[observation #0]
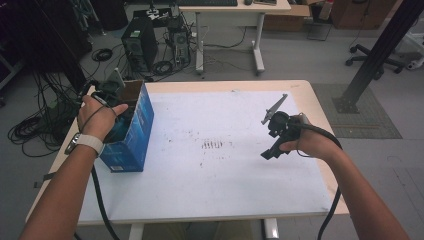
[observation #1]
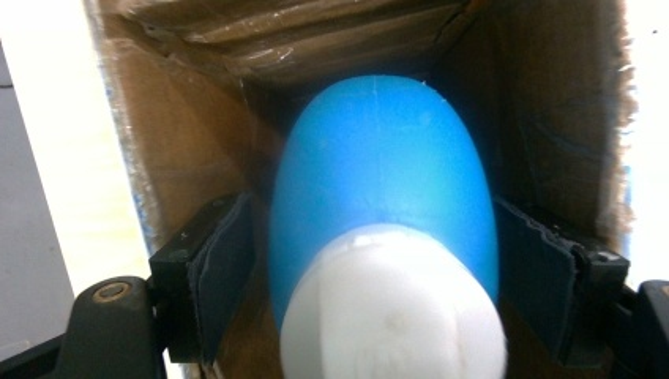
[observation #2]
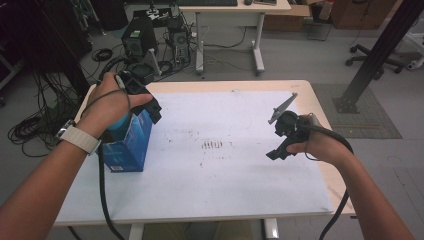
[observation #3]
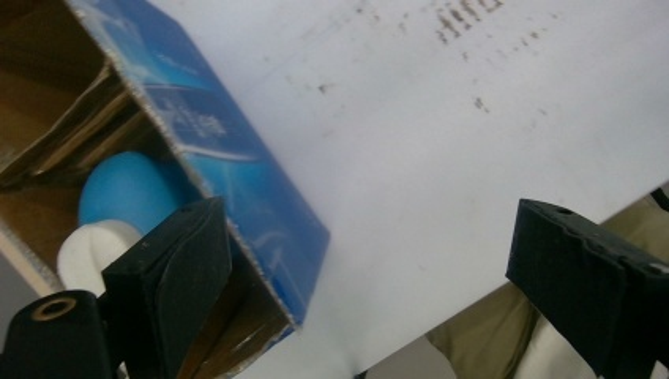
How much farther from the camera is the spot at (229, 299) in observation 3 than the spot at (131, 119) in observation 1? 22.0 centimeters.
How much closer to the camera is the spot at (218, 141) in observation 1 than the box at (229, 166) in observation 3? 9.5 centimeters.
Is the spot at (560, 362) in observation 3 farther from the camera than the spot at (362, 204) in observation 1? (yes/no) Yes.
